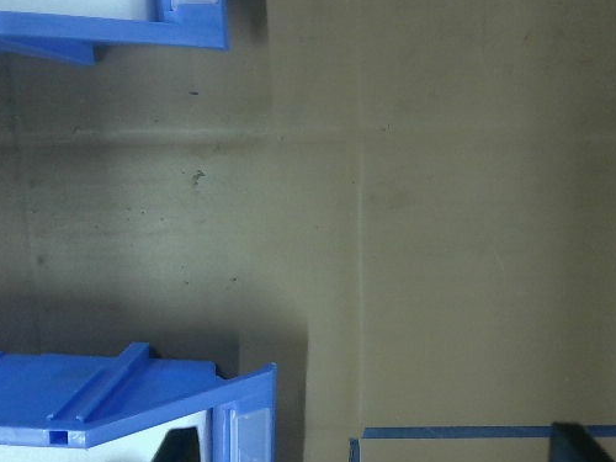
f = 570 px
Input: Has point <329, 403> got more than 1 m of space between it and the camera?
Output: No
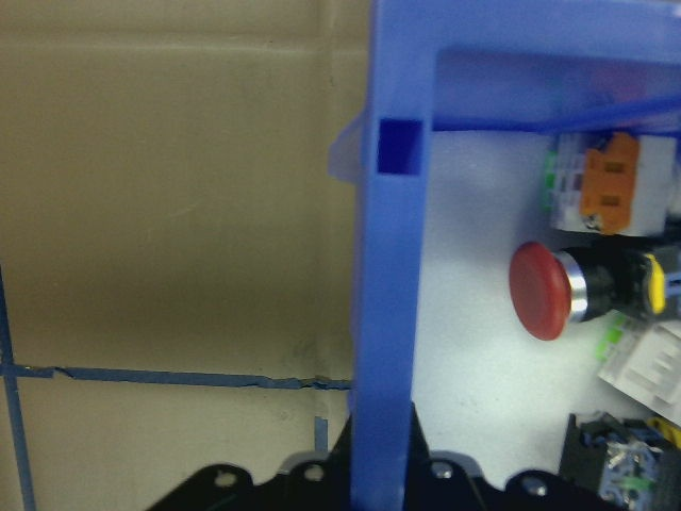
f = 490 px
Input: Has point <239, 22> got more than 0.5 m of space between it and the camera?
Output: No
